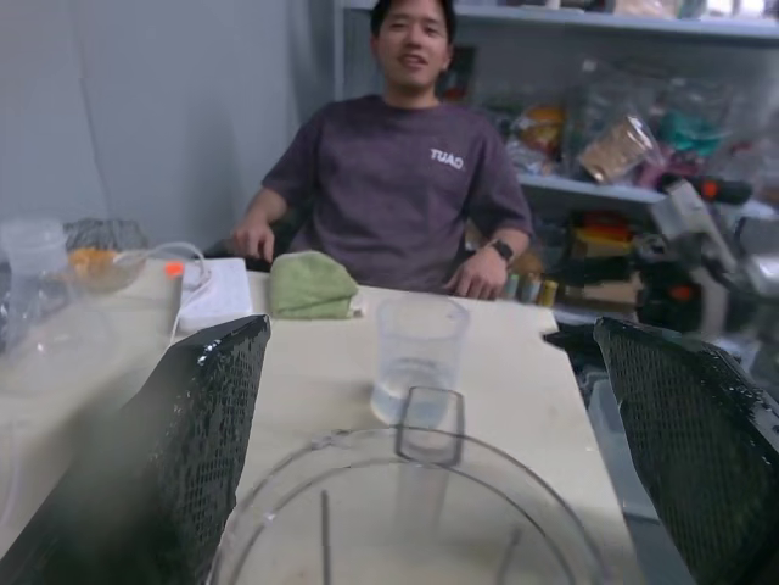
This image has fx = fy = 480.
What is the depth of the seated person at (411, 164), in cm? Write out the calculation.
True size ≈ 54.1 cm
Endpoints: (318, 111), (531, 233)
Apparent size = √((531 - 318)² + (233 - 111)²) = 245 px
Distance from the camera = focal length · true size / apparent size = 480 · 54.1 / 245 = 106.0 cm
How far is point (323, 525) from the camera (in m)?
0.225
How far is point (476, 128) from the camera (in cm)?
100.4
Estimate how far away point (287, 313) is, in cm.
65.2
